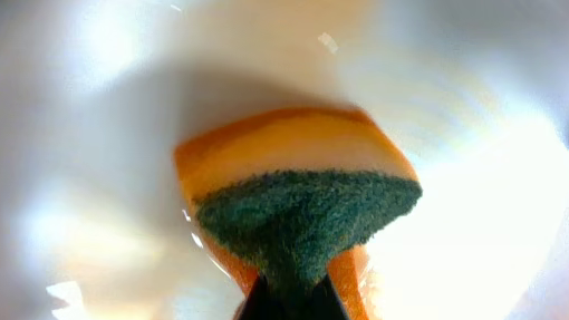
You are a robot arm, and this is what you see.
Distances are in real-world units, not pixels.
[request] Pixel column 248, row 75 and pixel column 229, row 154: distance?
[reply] 0.8in
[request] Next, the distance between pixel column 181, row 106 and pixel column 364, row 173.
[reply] 1.8in
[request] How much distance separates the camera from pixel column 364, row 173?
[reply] 3.5in
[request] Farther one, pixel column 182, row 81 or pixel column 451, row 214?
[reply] pixel column 451, row 214
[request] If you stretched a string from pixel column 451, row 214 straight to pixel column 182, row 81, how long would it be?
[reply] 3.6in
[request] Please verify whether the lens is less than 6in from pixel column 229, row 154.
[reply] yes
